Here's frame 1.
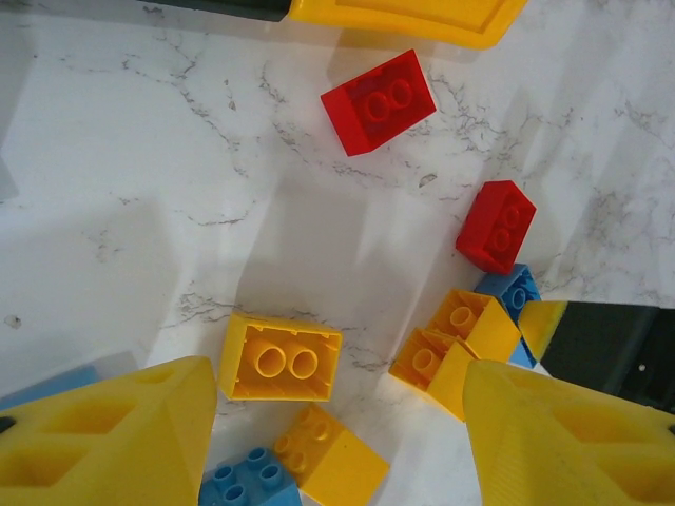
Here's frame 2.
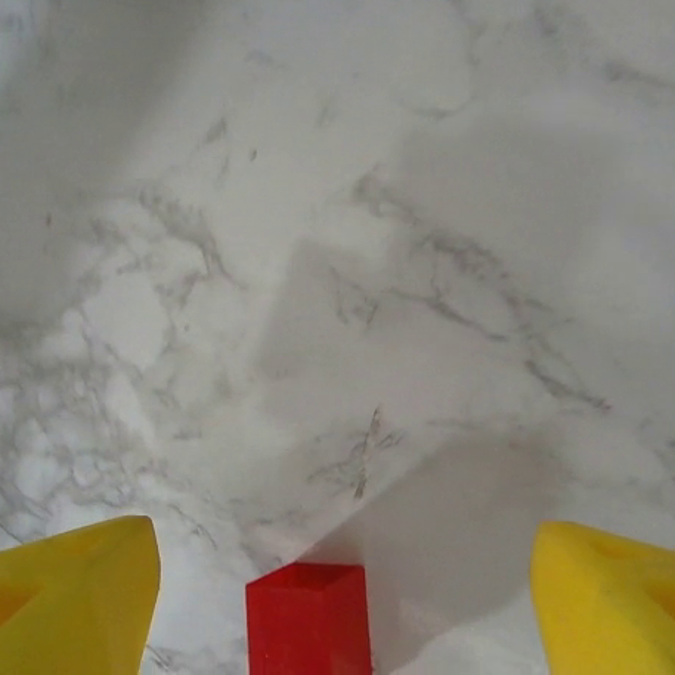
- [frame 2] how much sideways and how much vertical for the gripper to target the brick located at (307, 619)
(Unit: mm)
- Shift 12 mm to the left and 92 mm down.
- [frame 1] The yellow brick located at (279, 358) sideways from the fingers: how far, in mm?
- Maybe 26 mm to the left.
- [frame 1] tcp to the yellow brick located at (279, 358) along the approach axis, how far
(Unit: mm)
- 62 mm along the approach axis.
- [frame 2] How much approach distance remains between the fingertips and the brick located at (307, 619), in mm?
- That'd be 60 mm.
